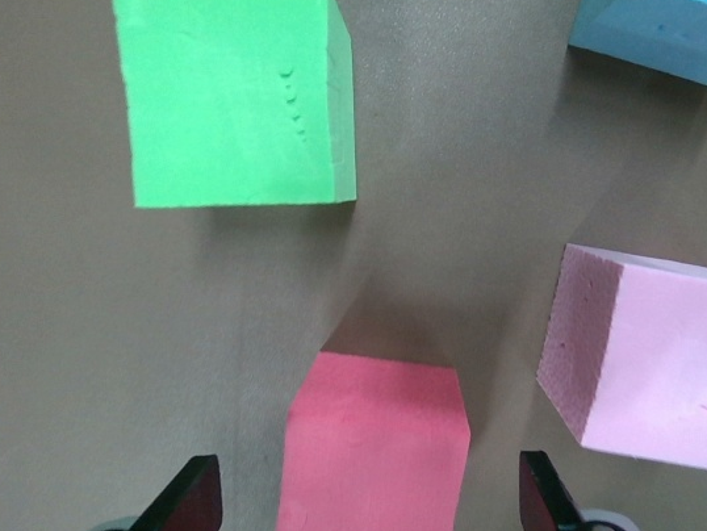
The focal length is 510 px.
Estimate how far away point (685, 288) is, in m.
0.150
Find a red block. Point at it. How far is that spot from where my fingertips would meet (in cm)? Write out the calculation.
Where the fingertips would meet: pixel (370, 462), depth ~ 16.4 cm
Red block: pixel (372, 485), depth ~ 16.2 cm
Forward = object depth - fingertip depth = 16.2 - 16.4 = -0.2 cm
Right of the fingertips ~ 0.1 cm
Down from the fingertips ~ 0.7 cm
Distance = sqrt(forward**2 + right**2 + down**2) = sqrt((-0.2)**2 + 0.1**2 + 0.7**2) = 0.7 cm
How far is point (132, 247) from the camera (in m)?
0.210
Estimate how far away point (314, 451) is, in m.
0.161
